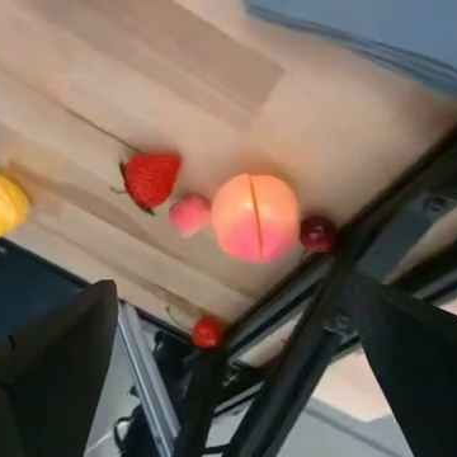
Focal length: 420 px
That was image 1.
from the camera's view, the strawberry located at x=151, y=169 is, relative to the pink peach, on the left.
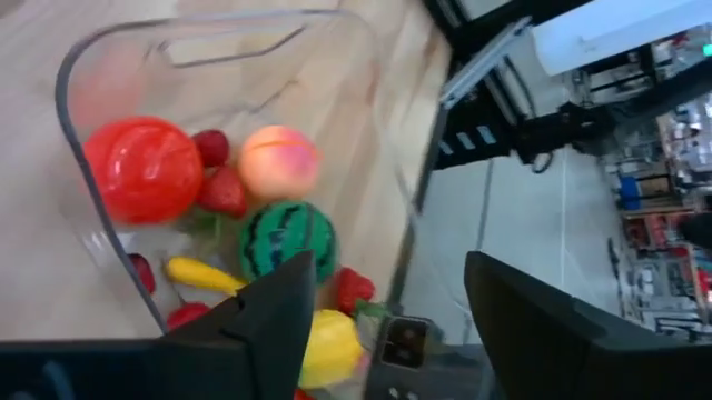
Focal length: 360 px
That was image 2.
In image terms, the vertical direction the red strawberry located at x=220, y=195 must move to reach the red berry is down.
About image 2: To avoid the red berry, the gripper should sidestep right.
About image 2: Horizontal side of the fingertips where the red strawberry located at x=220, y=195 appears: left
